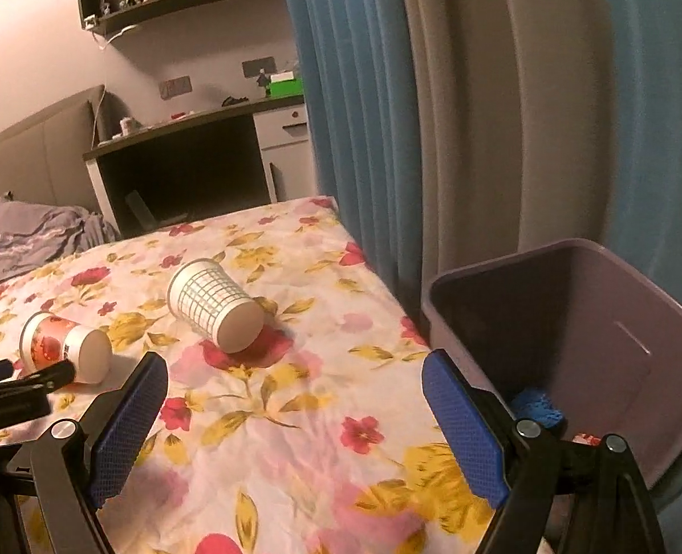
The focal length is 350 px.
(1) Find the distance between the spot at pixel [251, 108] and the camera. Answer in cm. Reply in plain English.
Solution: Approximately 121 cm.
(2) Relative to the camera, is the spot at pixel [380, 159] farther off than the spot at pixel [301, 50]? True or false?
Solution: false
(3) How far is the spot at pixel [380, 159] located from the spot at pixel [458, 103] in cm? Reply in plain English.
Solution: ~33 cm
